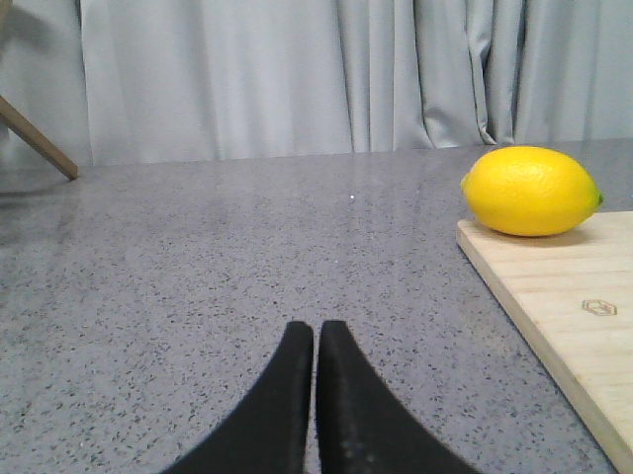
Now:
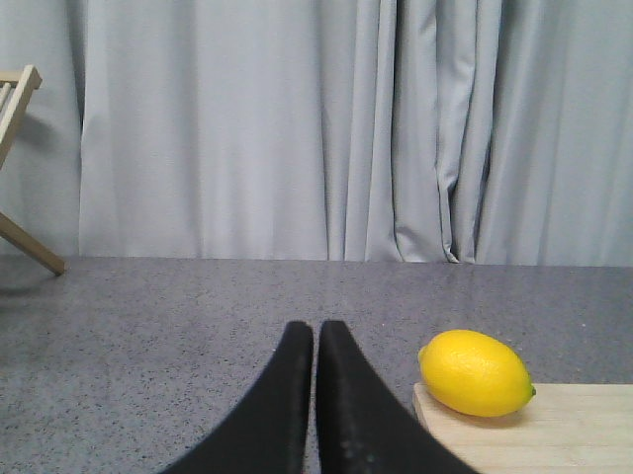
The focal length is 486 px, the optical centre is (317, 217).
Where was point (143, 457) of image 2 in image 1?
[163, 298]
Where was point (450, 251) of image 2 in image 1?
[486, 131]
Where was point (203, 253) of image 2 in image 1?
[220, 155]
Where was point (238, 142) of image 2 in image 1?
[246, 25]
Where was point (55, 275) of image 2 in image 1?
[69, 179]
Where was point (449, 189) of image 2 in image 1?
[482, 56]
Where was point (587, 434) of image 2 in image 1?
out of view
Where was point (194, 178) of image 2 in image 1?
[203, 70]
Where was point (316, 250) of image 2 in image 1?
[339, 143]
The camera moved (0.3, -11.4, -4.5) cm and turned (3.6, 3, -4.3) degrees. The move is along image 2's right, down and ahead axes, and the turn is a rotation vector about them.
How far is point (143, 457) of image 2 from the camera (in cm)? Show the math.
Same point in image 1: (163, 298)
Lens distortion: small
Corrected for the turn = (163, 298) rotated by (-3.6, -3, 4.3) degrees = (125, 318)
Parallax in y = 318 - 457 = -139 px
Pixels from centre = 318 - 217 = 101 px
Depth = (focal length * move down - pixels from centre * move ahead) / parallax = (486 * (-11.4) - 101 * (-4.5)) / (-139) = (-5540.4 - (-454.5)) / (-139) = -5085.9 / (-139) = 36.6 cm
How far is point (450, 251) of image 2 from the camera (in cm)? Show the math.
Same point in image 1: (486, 131)
Lens distortion: small
Corrected for the turn = (486, 131) rotated by (-3.6, -3, 4.3) degrees = (461, 175)
Parallax in y = 175 - 251 = -76 px
Pixels from centre = 175 - 217 = -42 px
Depth = (focal length * move down - pixels from centre * move ahead) / parallax = (486 * (-11.4) - (-42) * (-4.5)) / (-76) = (-5540.4 - 189) / (-76) = -5729.4 / (-76) = 75.4 cm
